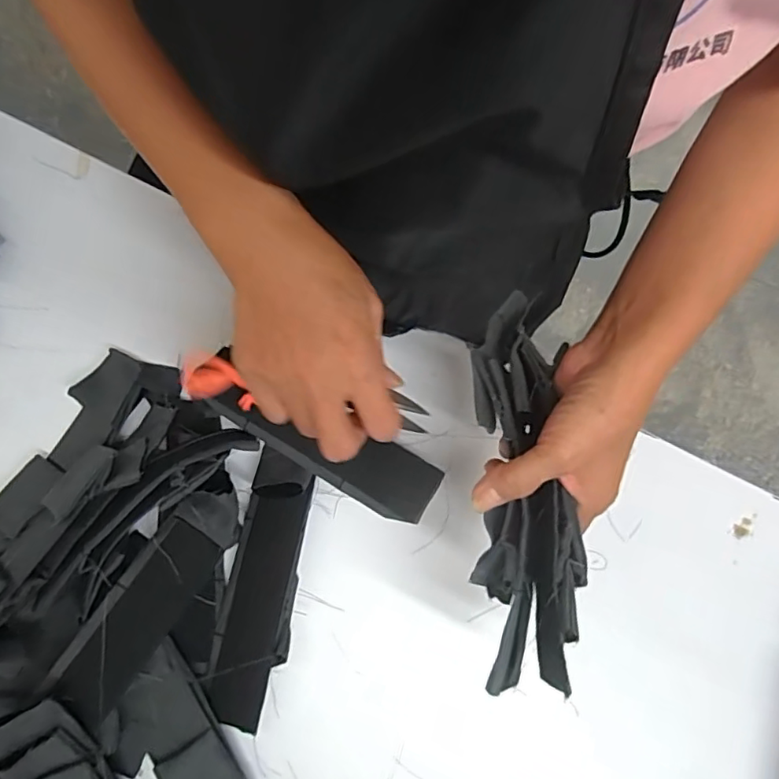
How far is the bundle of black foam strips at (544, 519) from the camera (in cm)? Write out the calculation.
Opposite edges: (513, 292), (513, 686)
Real size ≈ 22.3 cm
Size in pixels = 686 − 292 = 394 px
Focal length ≈ 560 px
Depth = focal length × real size ÷ size in pixels = 560 × 22.3 ÷ 394 = 31.7 cm
